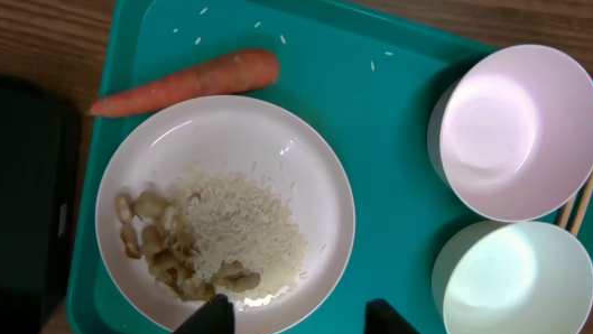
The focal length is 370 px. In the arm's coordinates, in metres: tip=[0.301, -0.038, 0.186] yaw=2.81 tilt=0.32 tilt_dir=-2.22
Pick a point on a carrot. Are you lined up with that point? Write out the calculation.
Carrot: at (240, 72)
Where the gripper would land: (273, 193)
Gap right in the image ≈ -0.023 m
Gap up in the image ≈ 0.084 m
Image right, in the arm's axes = (cos(yaw), sin(yaw)) = (cos(2.81), sin(2.81)) = (-0.946, 0.326)
Image up, in the arm's axes = (-sin(yaw), cos(yaw)) = (-0.326, -0.946)
Move = gap right × image right + gap up × image up = -0.023 × (-0.946, 0.326) + 0.084 × (-0.326, -0.946) = (-0.006, -0.087) m
New position = tip + move = (0.301, -0.038) + (-0.006, -0.087) = (0.295, -0.125) m
Length of the move = √((-0.006)² + (-0.087)²) = 0.087 m
Lined up (within 0.02 m)? 0.087 ≥ 0.02, so no
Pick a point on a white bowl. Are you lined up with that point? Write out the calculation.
White bowl: at (215, 133)
Where the gripper would land: (273, 193)
Gap right in the image ≈ -0.042 m
Gap up in the image ≈ 0.044 m
Image right, in the arm's axes = (cos(yaw), sin(yaw)) = (cos(2.81), sin(2.81)) = (-0.946, 0.326)
Image up, in the arm's axes = (-sin(yaw), cos(yaw)) = (-0.326, -0.946)
Move = gap right × image right + gap up × image up = -0.042 × (-0.946, 0.326) + 0.044 × (-0.326, -0.946) = (0.025, -0.055) m
New position = tip + move = (0.301, -0.038) + (0.025, -0.055) = (0.326, -0.093) m
Length of the move = √(0.025² + (-0.055)²) = 0.060 m
Lined up (within 0.02 m)? 0.060 ≥ 0.02, so no
